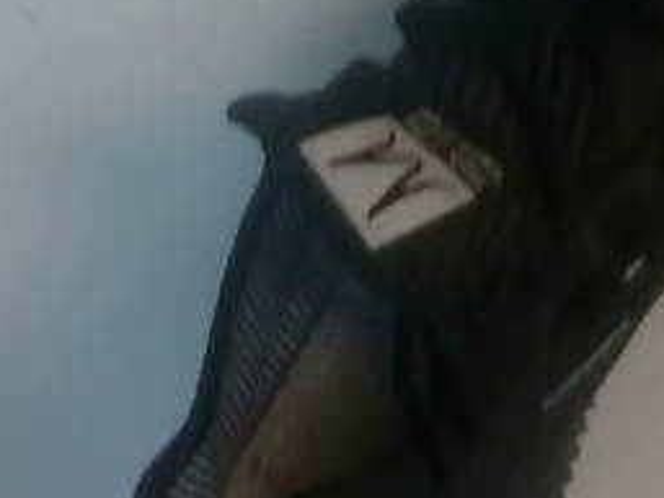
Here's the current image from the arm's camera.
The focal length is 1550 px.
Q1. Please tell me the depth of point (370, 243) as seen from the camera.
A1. About 28.5 cm

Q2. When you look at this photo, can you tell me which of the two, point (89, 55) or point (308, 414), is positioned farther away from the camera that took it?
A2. Point (89, 55)

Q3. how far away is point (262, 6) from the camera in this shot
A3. About 43.7 cm

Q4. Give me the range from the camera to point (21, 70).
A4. About 46.2 cm

